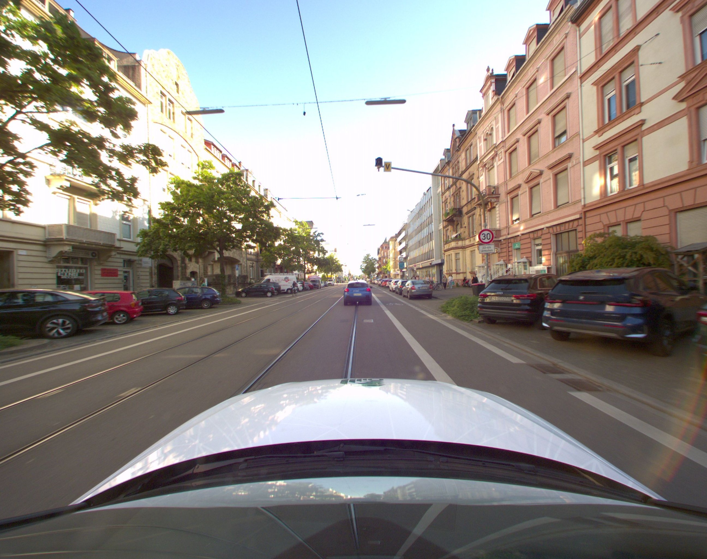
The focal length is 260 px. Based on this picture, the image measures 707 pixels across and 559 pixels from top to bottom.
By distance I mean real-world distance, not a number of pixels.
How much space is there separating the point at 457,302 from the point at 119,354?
1102 centimetres

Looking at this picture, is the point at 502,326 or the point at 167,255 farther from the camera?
the point at 167,255

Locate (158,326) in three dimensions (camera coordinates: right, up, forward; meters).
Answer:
(-8.40, -2.00, 11.09)

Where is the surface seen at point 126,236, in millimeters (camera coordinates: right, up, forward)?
(-17710, 3097, 20223)

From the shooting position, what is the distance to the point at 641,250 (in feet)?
34.5

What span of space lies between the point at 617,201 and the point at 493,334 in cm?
1148

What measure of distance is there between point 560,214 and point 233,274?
35456 mm

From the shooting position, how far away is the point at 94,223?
17459 mm

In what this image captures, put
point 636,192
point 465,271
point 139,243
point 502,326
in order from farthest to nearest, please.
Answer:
1. point 465,271
2. point 139,243
3. point 636,192
4. point 502,326

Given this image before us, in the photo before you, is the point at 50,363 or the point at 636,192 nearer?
the point at 50,363

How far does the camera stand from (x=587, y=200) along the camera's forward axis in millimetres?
14418

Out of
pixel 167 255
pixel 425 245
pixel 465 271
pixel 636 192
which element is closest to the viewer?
pixel 636 192

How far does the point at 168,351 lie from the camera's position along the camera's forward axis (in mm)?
6215

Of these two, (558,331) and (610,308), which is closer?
(610,308)

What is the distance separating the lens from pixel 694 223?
9996mm

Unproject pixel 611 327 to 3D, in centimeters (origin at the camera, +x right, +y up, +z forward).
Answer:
(464, -89, 486)

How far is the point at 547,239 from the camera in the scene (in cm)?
1751

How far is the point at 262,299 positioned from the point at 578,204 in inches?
994

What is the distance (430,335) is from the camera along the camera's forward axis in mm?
7272

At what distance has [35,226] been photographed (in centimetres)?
1425

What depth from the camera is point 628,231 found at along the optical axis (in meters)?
12.4

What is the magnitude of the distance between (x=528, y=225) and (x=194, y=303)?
23.7 m

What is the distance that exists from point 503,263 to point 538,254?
9.95 ft
